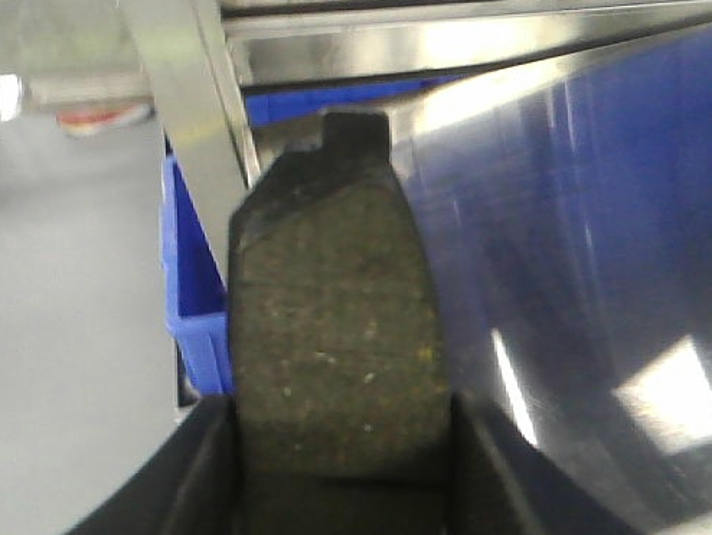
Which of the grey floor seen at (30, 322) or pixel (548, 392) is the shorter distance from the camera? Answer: pixel (548, 392)
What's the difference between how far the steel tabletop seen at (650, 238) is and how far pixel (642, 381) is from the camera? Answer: 0.070 m
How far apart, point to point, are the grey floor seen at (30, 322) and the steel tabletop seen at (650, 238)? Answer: 1.478 m
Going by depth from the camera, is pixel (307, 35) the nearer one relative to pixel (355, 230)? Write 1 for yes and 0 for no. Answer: 0
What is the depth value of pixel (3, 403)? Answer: 1.442 m
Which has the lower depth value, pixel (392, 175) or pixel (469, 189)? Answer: pixel (392, 175)
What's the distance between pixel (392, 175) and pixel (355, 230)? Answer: 0.011 m
